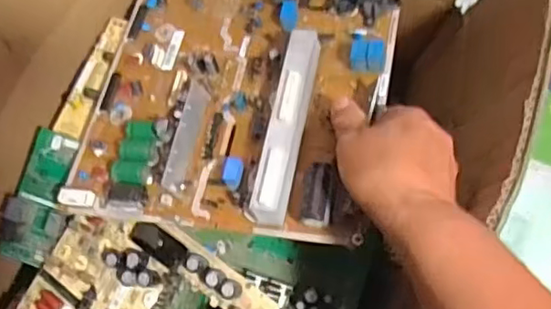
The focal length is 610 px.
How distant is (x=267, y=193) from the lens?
40.8cm

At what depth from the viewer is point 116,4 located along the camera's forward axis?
1.979 feet

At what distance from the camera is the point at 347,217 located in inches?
16.15

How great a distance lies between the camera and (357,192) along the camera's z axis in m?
0.359

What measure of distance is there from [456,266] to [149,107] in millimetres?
298

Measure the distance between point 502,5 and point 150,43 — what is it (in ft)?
0.974

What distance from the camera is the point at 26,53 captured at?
1.686 ft

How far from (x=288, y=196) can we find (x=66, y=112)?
0.772 feet

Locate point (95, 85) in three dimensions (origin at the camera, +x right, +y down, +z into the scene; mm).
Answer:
(-161, -62, 539)

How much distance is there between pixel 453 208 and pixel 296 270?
187mm

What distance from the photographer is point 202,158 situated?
0.466 metres

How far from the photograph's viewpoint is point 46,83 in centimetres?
59.2

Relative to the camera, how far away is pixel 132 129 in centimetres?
47.3

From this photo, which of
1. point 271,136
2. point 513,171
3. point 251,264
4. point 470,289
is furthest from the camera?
point 251,264

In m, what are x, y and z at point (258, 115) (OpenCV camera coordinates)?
(-0.013, -0.030, 0.473)

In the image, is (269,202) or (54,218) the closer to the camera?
(269,202)

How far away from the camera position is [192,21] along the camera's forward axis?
54.5 centimetres

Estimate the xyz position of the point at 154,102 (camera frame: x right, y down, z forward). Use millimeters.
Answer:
(-101, -43, 505)

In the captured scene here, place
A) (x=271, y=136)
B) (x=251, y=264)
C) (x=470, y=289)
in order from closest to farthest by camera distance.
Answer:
(x=470, y=289)
(x=271, y=136)
(x=251, y=264)

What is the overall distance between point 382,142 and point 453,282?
10.5 centimetres

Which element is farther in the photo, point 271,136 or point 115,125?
point 115,125

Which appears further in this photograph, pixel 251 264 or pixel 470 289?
pixel 251 264
